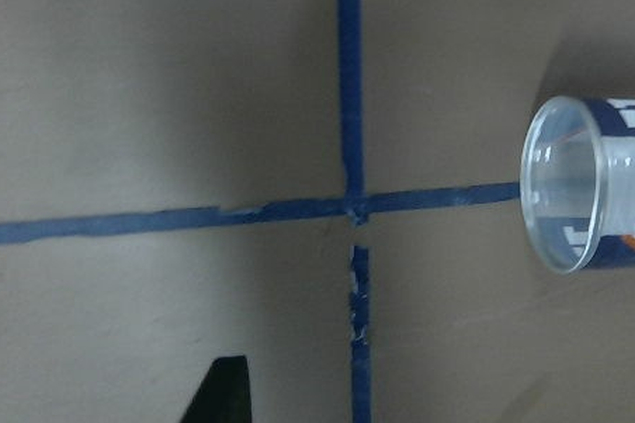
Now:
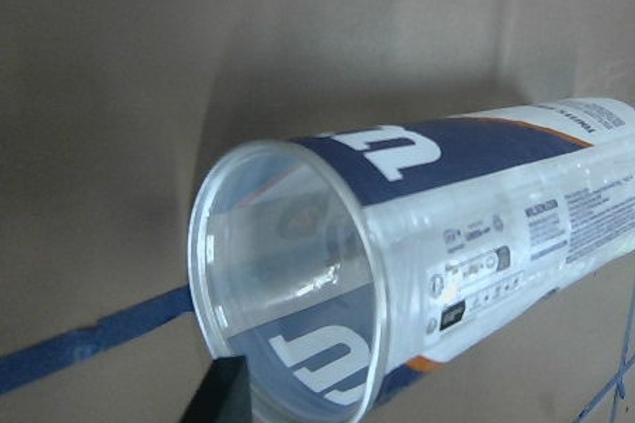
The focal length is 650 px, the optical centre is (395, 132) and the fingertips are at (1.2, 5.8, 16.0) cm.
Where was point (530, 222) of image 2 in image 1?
out of view
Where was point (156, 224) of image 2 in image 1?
[507, 141]
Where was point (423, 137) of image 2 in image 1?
out of view
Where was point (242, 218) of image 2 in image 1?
[559, 149]
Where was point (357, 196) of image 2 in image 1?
[601, 131]
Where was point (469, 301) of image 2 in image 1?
out of view
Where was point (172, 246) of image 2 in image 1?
[514, 156]
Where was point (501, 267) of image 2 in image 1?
out of view
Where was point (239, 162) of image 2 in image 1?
[553, 109]
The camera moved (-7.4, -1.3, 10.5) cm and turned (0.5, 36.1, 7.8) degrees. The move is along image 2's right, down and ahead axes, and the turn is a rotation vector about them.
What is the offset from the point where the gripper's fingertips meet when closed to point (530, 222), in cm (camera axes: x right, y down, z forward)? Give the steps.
In image 1: out of view, so can't triangulate
Estimated depth ≈ 19.1 cm
Right of the camera = (x - centre x) * depth / focal length = (530 - 395) * 19.1 / 650 = 4.0 cm
Down from the camera = (y - centre y) * depth / focal length = (222 - 132) * 19.1 / 650 = 2.6 cm
From the fingertips = (right, down, depth) - fingertips = (4.0, 2.6, 19.1) - (1.2, 5.8, 16.0) = (2.8, -3.2, 3.1) cm
Would the fingertips close on that exact spot? no
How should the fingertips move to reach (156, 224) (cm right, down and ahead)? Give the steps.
In image 1: (507, 141)
Lens distortion: small
With the camera's turn undone = (507, 141) rotated by (-0.5, -36.1, -7.8) degrees = (76, 162)
Disparity in x = 76 - 156 = -80 px
Pixels from centre = 76 - 395 = -319 px
Depth = (focal length * move right - pixels from centre * move ahead) / disparity = (650 * (-7.4) - (-319) * 10.5) / (-80) = (-4810 - (-3349.5)) / (-80) = -1460.5 / (-80) = 18.3 cm
Right of the camera = (x - centre x) * depth / focal length = (156 - 395) * 18.3 / 650 = -6.7 cm
Down from the camera = (y - centre y) * depth / focal length = (224 - 132) * 18.3 / 650 = 2.6 cm
From the fingertips = (right, down, depth) - fingertips = (-6.7, 2.6, 18.3) - (1.2, 5.8, 16.0) = (-7.9, -3.2, 2.3) cm
Would the fingertips close on that exact spot? no
